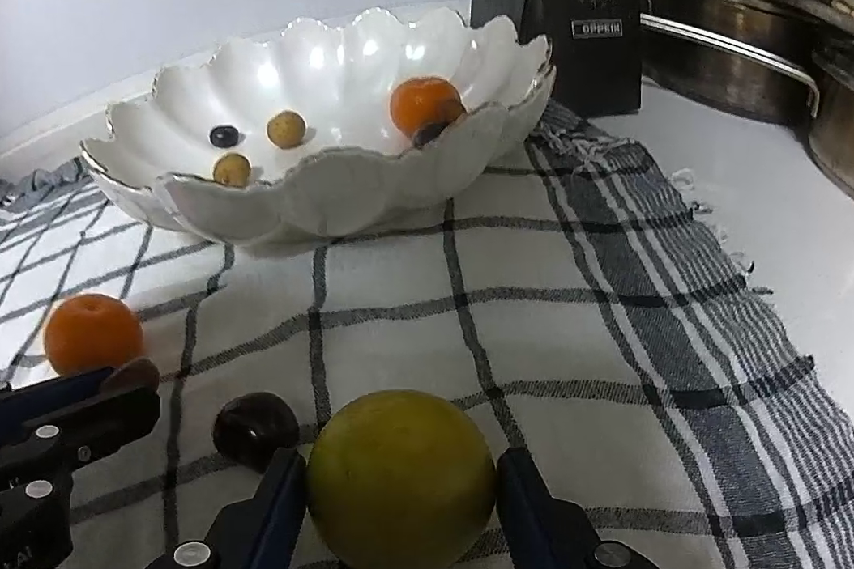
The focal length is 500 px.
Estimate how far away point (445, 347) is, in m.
0.19
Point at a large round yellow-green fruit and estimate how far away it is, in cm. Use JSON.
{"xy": [400, 481], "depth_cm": 10.4}
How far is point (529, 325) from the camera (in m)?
0.20
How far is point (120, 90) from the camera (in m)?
0.39
